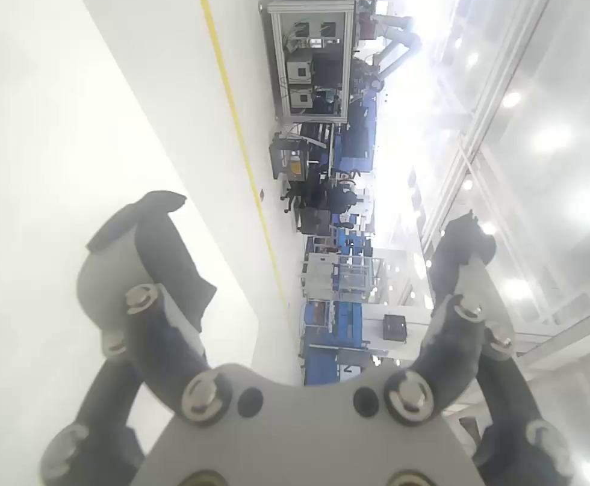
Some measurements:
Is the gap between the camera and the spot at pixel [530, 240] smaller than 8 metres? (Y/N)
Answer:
Y.
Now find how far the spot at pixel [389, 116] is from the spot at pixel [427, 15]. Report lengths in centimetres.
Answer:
226.4 centimetres.
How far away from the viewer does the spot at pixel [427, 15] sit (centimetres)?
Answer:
513.2 centimetres.
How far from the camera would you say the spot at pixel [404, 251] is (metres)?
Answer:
7.052 metres.
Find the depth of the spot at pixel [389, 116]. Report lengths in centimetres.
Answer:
586.7 centimetres.
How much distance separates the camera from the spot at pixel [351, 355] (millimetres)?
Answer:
6426 millimetres.
